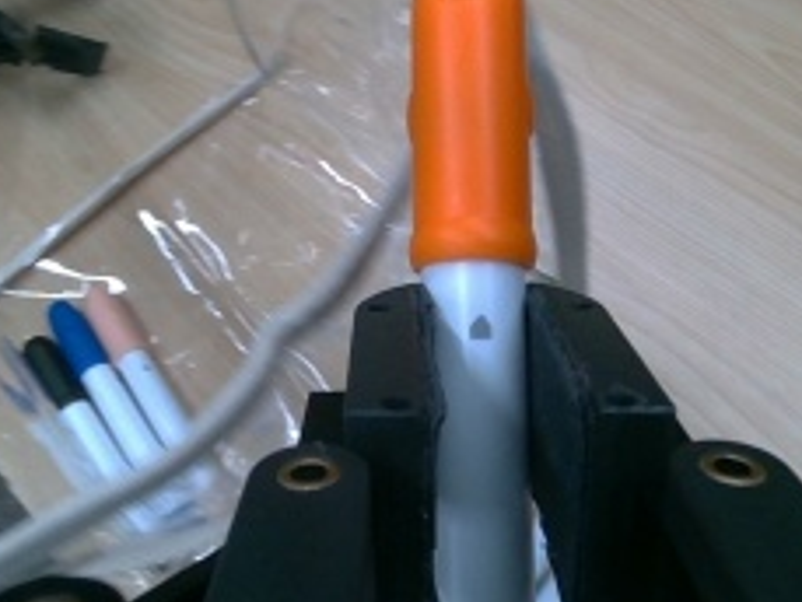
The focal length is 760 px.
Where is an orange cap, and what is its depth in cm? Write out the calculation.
Pixel: (467, 54)
Edges: (411, 106), (530, 106)
Size in pixels = 530 - 411 = 119 px
Actual size: about 1.9 cm
Depth = focal length * actual size / size in pixels = 760 * 1.9 / 119 = 12.1 cm
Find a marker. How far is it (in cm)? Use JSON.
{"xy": [106, 309], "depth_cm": 36.3}
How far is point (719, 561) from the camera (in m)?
0.060
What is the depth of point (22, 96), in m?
0.454
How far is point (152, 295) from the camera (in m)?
0.378
